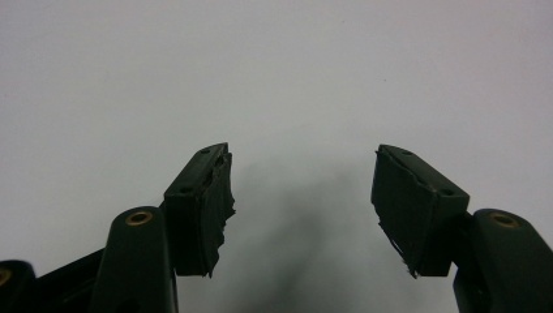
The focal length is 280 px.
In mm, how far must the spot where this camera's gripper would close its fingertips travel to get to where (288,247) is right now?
35

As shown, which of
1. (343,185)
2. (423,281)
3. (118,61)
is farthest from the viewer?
(118,61)

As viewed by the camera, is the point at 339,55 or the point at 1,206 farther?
the point at 339,55

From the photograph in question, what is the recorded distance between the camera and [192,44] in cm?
20.5

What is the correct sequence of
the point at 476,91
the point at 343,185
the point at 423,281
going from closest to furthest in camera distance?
1. the point at 423,281
2. the point at 343,185
3. the point at 476,91

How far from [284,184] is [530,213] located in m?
0.114

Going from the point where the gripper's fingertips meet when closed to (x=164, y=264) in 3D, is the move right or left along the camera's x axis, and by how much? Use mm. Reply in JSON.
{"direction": "left", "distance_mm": 31}

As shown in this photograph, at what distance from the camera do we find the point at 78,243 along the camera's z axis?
0.129 meters

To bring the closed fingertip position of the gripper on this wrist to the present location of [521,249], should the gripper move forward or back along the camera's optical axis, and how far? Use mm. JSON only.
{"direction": "back", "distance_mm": 57}

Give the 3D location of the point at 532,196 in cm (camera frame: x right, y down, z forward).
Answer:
(12.2, 1.9, 13.3)

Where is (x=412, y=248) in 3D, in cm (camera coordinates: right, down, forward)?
(3.7, 2.5, 7.7)

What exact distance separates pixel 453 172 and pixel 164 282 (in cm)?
14.3

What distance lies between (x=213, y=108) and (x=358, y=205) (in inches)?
3.93

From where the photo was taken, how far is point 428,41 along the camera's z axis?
19.7cm

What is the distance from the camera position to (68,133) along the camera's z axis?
0.540ft

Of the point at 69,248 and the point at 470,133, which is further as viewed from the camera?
the point at 470,133

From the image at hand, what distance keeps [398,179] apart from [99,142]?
15.7 centimetres

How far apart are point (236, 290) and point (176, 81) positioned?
0.134m

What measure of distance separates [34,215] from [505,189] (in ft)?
0.752

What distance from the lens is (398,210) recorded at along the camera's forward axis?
84 millimetres

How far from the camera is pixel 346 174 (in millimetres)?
144

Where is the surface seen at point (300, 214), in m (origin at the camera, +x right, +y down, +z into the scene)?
(0.011, 0.027, 0.133)

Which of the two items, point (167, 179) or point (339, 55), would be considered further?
point (339, 55)

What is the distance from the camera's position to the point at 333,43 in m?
0.200

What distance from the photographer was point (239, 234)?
0.130 metres

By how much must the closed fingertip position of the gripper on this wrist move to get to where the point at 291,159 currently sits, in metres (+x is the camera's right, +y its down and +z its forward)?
(-0.002, -0.006, 0.036)

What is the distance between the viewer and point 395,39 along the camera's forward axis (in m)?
0.199
